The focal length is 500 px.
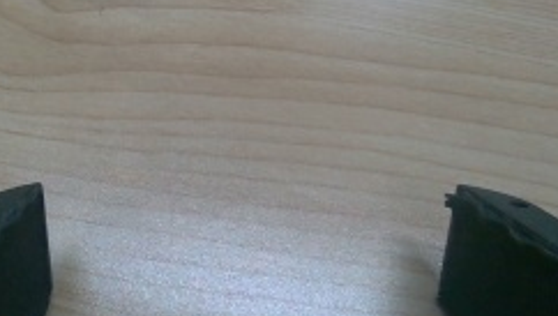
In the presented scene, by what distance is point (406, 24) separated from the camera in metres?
0.149

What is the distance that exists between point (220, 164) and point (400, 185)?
0.137ft

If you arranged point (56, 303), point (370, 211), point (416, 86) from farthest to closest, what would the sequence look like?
point (416, 86), point (370, 211), point (56, 303)

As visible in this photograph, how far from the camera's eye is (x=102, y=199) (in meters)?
0.108

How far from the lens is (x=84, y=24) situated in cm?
13.5

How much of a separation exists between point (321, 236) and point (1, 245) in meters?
0.066

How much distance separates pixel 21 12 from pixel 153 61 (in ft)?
0.139

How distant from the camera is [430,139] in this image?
5.07 inches

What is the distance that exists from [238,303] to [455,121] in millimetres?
72

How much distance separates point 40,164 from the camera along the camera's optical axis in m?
0.111

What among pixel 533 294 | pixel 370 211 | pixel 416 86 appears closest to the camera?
pixel 533 294

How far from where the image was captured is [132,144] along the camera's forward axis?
117mm

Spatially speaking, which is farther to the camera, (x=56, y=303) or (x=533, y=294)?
(x=56, y=303)

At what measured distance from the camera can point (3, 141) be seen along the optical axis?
0.113 metres

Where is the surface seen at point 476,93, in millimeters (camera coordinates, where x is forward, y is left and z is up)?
(138, -50, 16)

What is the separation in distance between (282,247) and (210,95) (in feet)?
0.144

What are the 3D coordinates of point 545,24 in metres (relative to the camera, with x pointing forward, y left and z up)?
(0.155, -0.074, 0.037)

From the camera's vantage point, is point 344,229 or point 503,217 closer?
point 503,217

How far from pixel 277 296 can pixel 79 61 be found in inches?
3.14

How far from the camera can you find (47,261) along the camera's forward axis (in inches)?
3.36

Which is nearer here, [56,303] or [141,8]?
[56,303]

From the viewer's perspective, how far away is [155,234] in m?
0.106

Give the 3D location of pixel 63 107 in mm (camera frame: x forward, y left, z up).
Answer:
(120, 54, 13)
